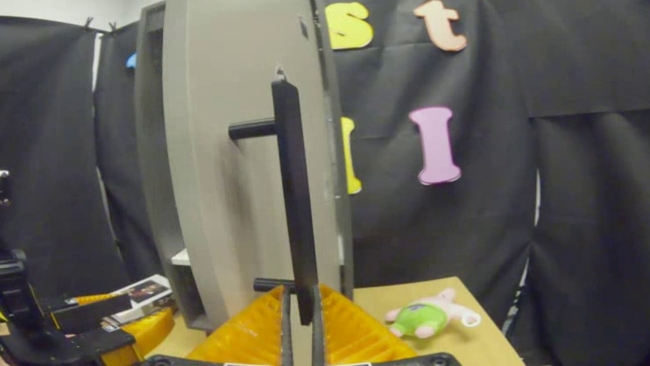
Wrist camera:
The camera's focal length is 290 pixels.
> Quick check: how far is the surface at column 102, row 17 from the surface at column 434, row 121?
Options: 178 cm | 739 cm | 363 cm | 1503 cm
178 cm
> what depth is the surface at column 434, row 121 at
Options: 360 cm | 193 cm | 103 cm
103 cm
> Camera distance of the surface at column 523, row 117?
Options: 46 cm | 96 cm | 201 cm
96 cm
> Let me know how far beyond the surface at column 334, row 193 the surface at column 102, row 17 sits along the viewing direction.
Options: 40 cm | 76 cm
40 cm
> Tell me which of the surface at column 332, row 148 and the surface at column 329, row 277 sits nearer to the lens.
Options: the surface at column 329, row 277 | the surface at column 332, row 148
the surface at column 329, row 277
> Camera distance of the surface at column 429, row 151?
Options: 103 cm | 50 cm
103 cm
